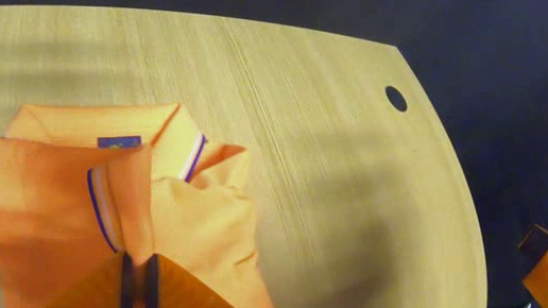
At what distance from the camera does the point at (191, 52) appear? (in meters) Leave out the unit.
0.362
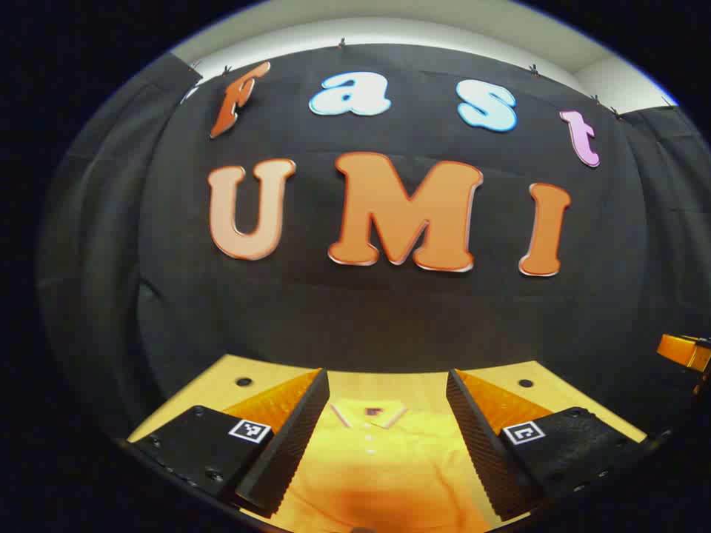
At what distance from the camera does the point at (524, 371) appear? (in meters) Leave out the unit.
0.526
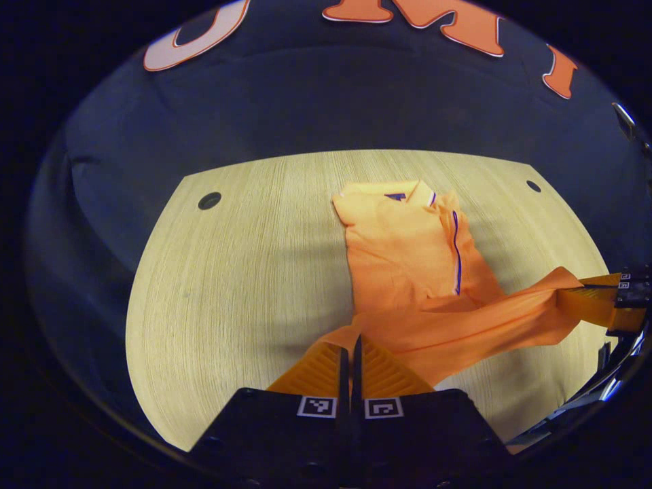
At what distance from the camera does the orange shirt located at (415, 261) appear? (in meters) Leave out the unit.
0.280
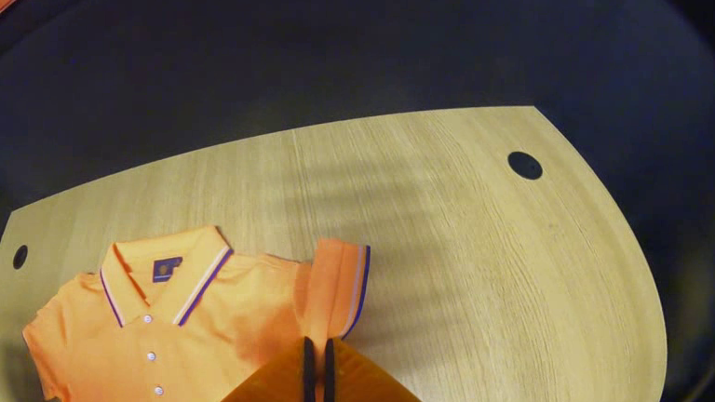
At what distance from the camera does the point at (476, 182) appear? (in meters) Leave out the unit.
0.343
